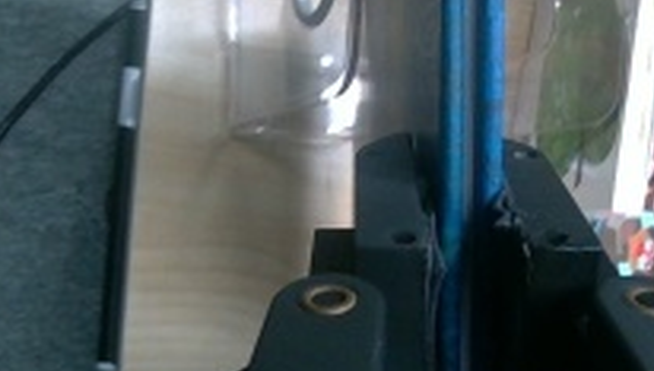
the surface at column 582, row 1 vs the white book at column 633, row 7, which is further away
surface at column 582, row 1
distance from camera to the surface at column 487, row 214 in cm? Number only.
8.9
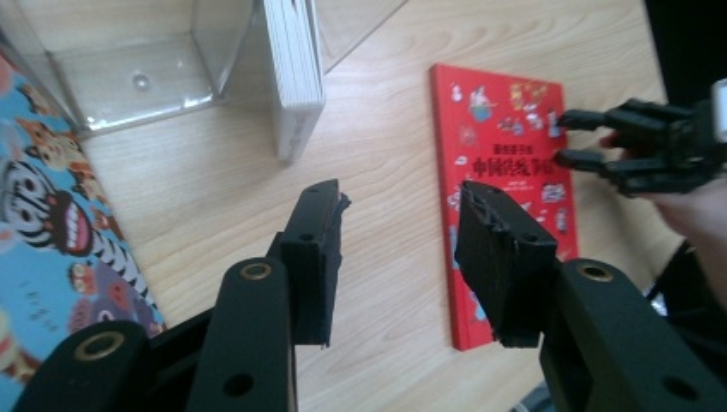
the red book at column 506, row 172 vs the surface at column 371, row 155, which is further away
red book at column 506, row 172
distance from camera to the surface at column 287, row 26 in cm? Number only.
13.0
